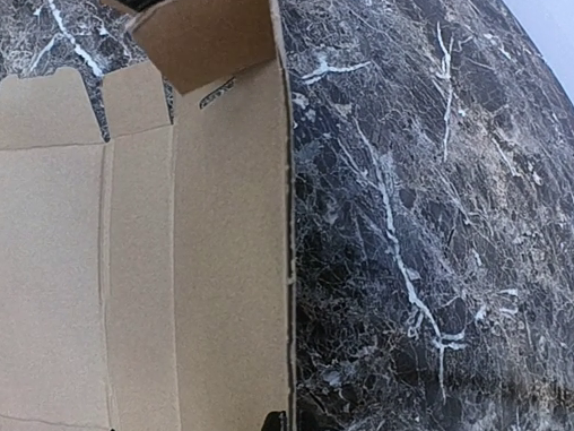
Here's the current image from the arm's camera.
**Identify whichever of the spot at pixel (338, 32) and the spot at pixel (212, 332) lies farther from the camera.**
The spot at pixel (338, 32).

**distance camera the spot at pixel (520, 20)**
0.42 meters.

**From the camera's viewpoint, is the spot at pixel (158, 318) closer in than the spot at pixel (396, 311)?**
Yes.

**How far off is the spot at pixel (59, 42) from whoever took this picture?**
0.25 meters.

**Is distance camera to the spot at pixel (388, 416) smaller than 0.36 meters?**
Yes.

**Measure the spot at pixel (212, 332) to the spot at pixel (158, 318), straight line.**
0.06 meters.

